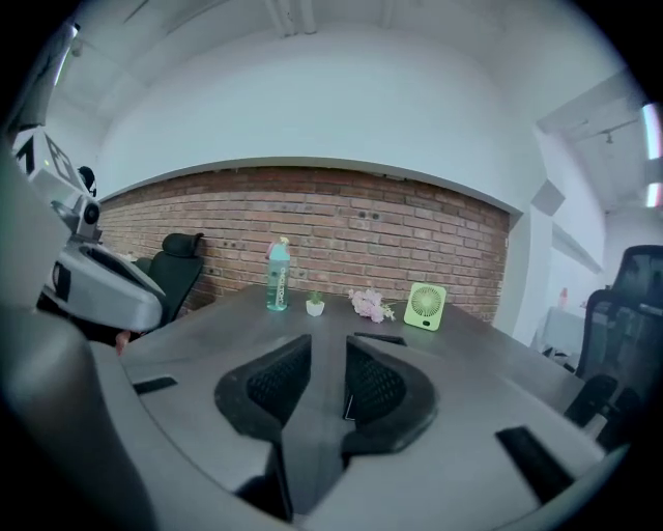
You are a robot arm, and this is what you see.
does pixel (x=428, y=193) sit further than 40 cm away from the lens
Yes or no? yes
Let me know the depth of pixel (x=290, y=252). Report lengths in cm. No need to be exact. 84
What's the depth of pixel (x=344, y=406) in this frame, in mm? 208
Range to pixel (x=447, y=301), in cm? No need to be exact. 81
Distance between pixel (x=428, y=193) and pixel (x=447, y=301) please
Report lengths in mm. 653
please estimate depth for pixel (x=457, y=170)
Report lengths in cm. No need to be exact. 62
